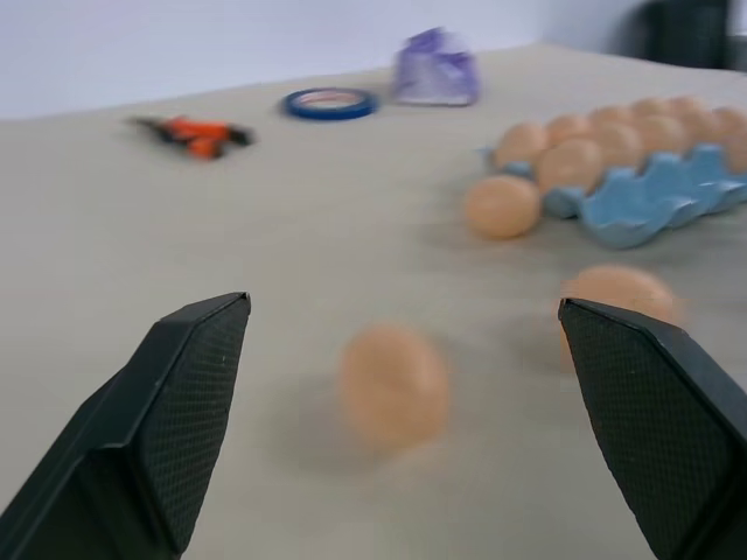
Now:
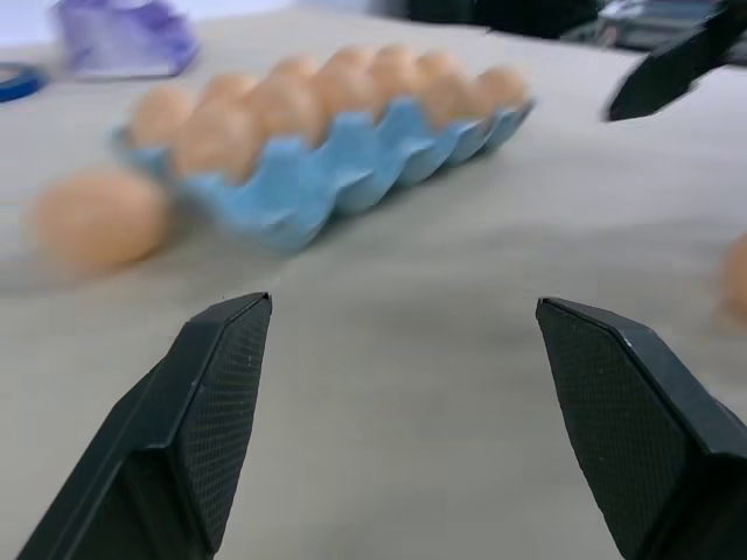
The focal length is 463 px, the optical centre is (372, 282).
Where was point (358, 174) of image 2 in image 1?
[689, 200]
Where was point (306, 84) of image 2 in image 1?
[630, 127]
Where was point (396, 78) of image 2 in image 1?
[698, 125]
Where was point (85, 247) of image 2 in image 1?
[490, 224]
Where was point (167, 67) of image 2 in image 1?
[465, 98]
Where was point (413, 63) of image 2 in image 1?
[712, 116]
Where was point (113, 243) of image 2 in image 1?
[508, 224]
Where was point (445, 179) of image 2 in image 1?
[737, 213]
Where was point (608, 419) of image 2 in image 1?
on the gripper
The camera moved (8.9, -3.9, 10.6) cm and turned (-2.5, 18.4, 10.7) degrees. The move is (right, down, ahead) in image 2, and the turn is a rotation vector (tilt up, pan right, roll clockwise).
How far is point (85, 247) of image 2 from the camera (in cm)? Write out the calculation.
Same point in image 1: (490, 224)
Lens distortion: small
With the camera's turn undone = (490, 224) rotated by (2.5, -18.4, -10.7) degrees = (325, 198)
Disparity in x = 325 - 85 = 240 px
Pixels from centre = 325 - 372 = -47 px
Depth = (focal length * move right - pixels from centre * move ahead) / disparity = (463 * 8.9 - (-47) * 10.6) / 240 = (4120.7 - (-498.2)) / 240 = 4618.9 / 240 = 19.2 cm
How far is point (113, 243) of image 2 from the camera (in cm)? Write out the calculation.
Same point in image 1: (508, 224)
Lens distortion: small
With the camera's turn undone = (508, 224) rotated by (2.5, -18.4, -10.7) degrees = (342, 196)
Disparity in x = 342 - 113 = 229 px
Pixels from centre = 342 - 372 = -30 px
Depth = (focal length * move right - pixels from centre * move ahead) / disparity = (463 * 8.9 - (-30) * 10.6) / 229 = (4120.7 - (-318)) / 229 = 4438.7 / 229 = 19.4 cm
